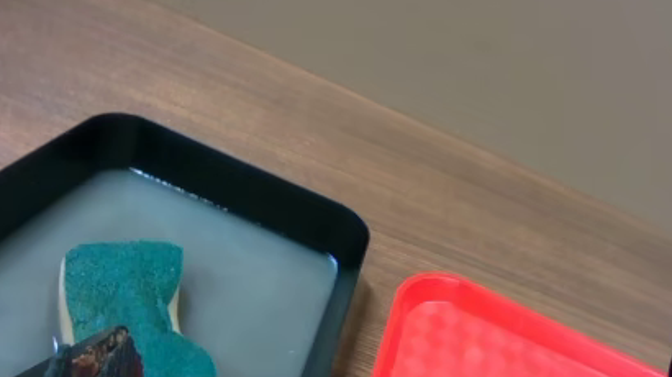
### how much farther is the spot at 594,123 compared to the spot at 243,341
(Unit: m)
0.281

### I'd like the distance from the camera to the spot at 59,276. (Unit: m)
0.267

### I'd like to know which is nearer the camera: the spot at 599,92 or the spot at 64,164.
spot at 64,164

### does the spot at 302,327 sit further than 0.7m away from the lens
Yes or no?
no

